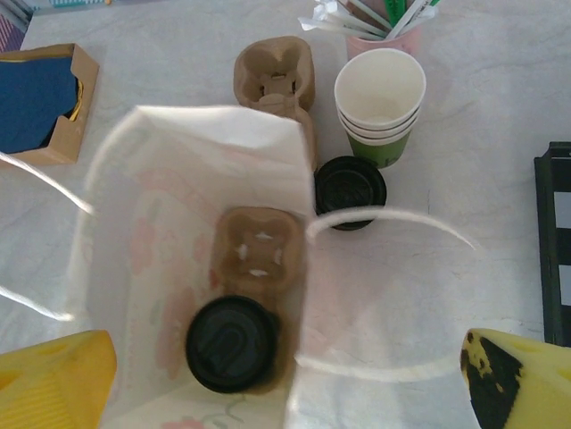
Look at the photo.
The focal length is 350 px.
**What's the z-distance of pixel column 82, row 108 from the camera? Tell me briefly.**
It's 61cm away.

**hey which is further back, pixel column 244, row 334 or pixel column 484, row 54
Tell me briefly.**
That would be pixel column 484, row 54.

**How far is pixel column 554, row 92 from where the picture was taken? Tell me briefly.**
Pixel column 554, row 92 sits about 44cm away.

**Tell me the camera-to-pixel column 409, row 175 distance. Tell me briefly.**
46cm, roughly.

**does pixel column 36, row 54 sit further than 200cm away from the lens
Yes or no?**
no

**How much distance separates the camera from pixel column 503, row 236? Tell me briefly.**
The camera is 41cm from pixel column 503, row 236.

